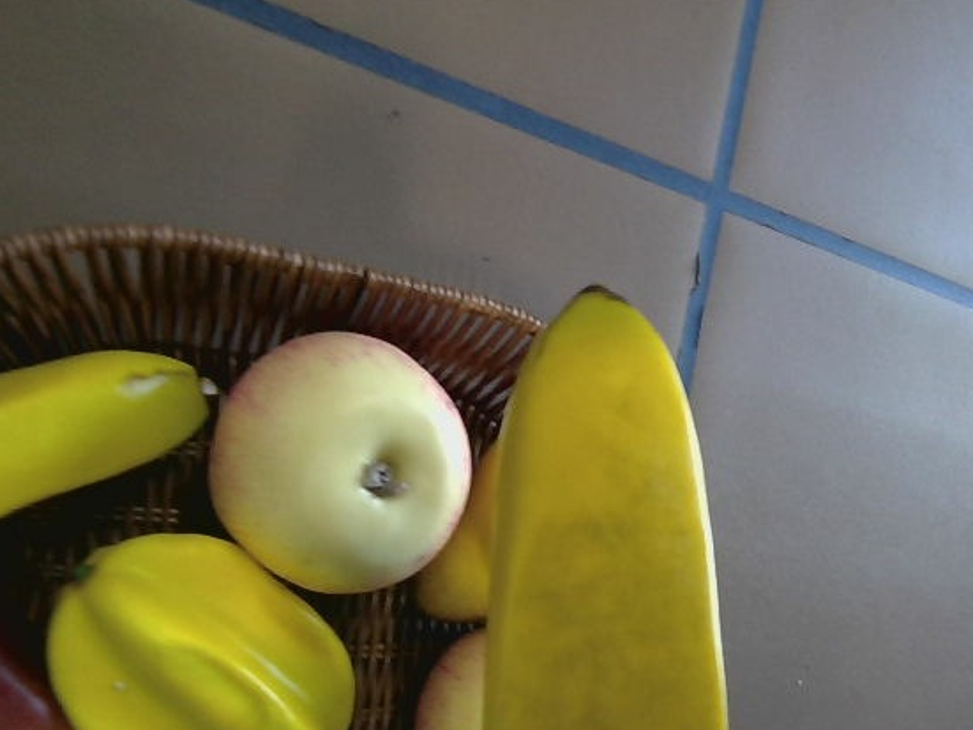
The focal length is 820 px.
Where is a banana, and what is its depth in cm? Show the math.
Position in the image: (30, 433)
Endpoints: (29, 366), (78, 485)
Size in the image = √((78 - 29)² + (485 - 366)²) = 129 px
Real size ≈ 3.5 cm
Depth = focal length × real size / size in the image = 820 × 3.5 / 129 = 22.2 cm
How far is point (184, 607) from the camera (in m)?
0.231
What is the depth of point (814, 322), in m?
0.416
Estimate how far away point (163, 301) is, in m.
0.253
